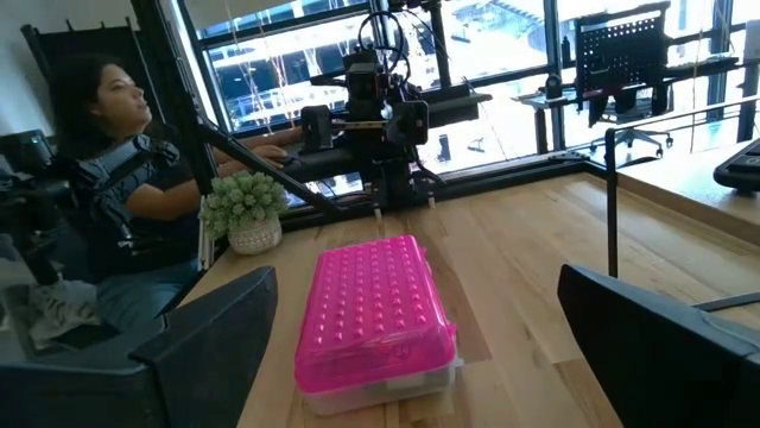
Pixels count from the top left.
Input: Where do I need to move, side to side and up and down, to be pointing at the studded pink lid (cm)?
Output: Left: 1.9 cm, then down: 13.1 cm
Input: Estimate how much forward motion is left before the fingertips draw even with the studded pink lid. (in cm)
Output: 15.6 cm
